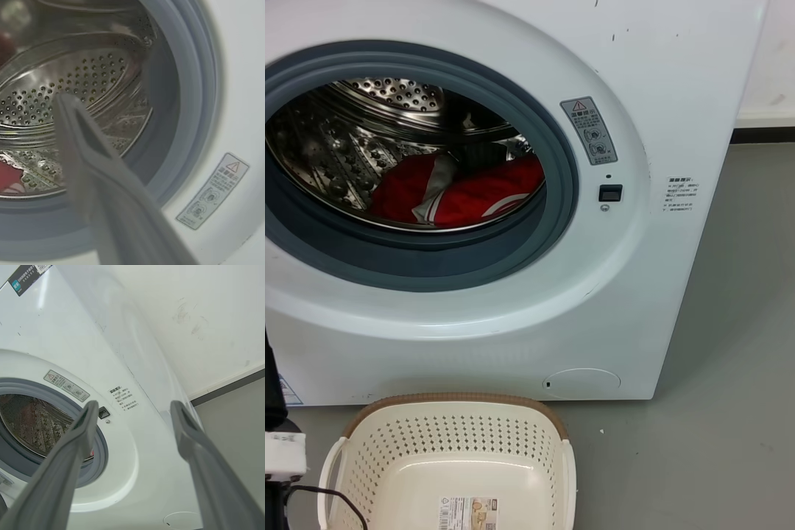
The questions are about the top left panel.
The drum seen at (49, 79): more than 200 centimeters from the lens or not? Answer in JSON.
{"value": false}
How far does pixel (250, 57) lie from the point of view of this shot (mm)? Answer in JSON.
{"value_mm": 347}
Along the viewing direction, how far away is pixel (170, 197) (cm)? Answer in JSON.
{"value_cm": 40.6}
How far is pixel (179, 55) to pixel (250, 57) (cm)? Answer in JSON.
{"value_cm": 5.5}
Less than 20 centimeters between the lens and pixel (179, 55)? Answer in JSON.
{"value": false}
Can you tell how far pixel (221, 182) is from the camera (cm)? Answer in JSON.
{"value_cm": 40.7}
